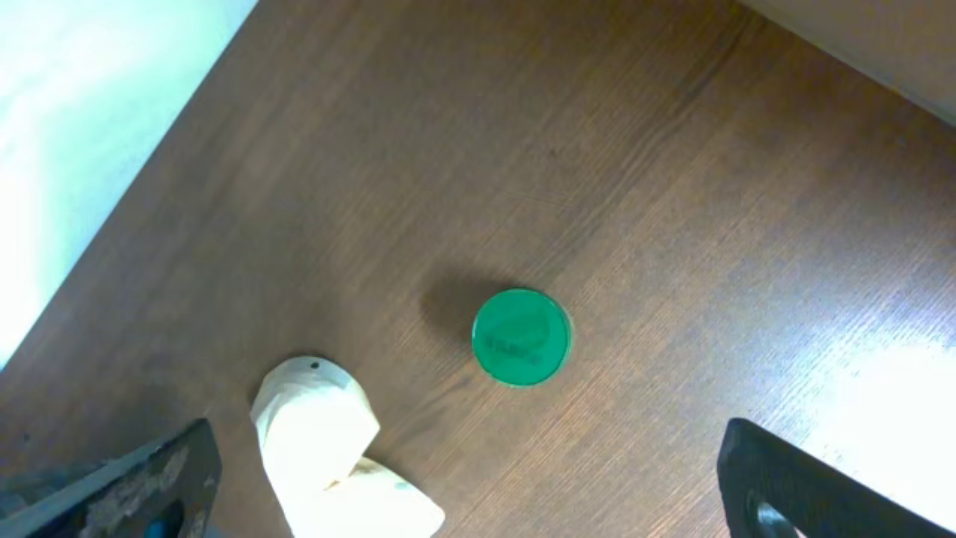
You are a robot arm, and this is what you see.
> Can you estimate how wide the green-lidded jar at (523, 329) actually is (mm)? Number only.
66
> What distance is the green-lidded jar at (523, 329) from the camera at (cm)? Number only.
32.8
